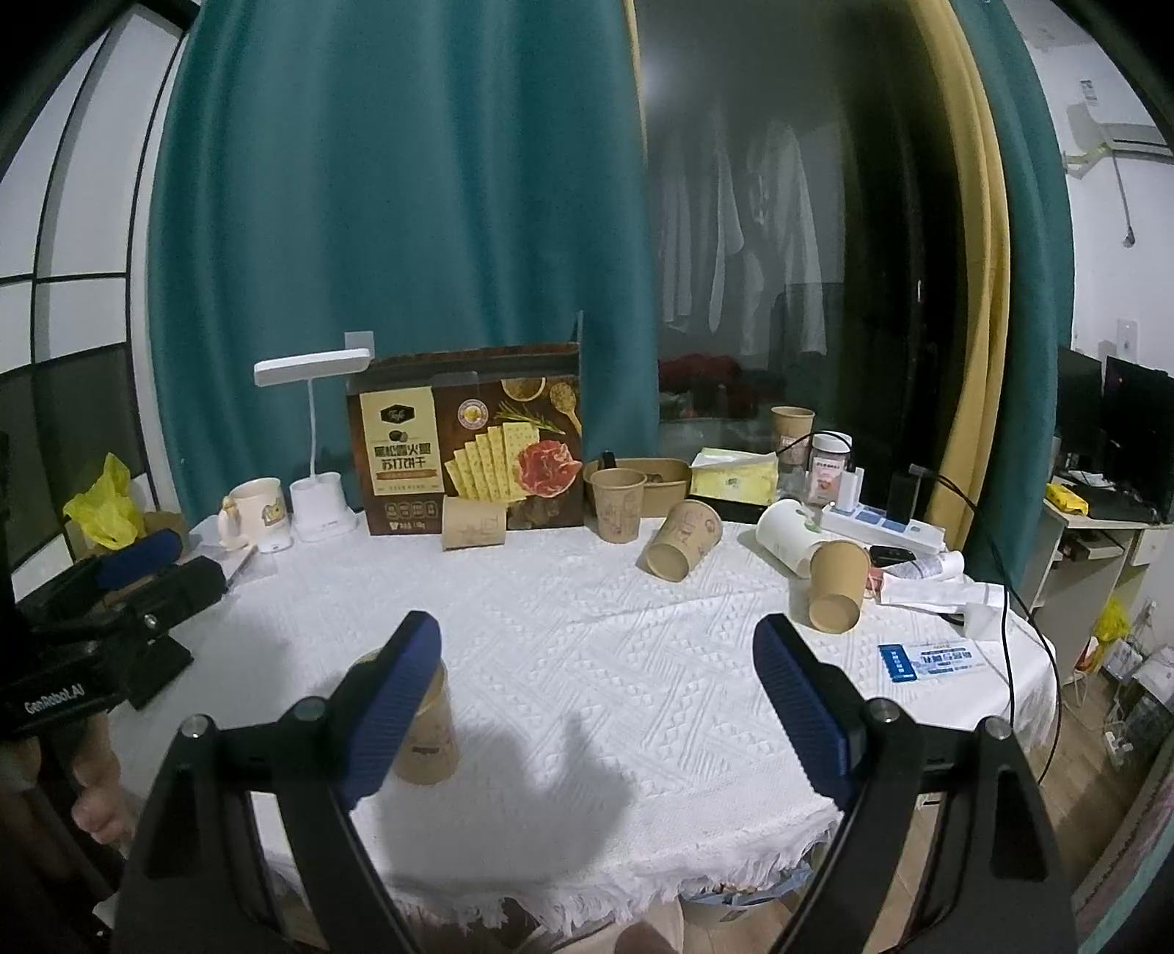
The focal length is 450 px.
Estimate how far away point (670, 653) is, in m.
0.388
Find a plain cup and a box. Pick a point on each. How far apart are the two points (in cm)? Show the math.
Plain cup: at (617, 488), depth ≈ 55.7 cm
Box: at (475, 425), depth ≈ 57.9 cm
Gap in the image plane ≈ 20.4 cm
Depth gap = 57.9 - 55.7 = 2.2 cm
Distance = sqrt(gap in the image plane^2 + depth gap^2) = sqrt(20.4^2 + 2.2^2) = 20.5 cm
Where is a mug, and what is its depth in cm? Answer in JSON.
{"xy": [254, 514], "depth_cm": 55.2}
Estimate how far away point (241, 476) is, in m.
0.665
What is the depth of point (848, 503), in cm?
57.2
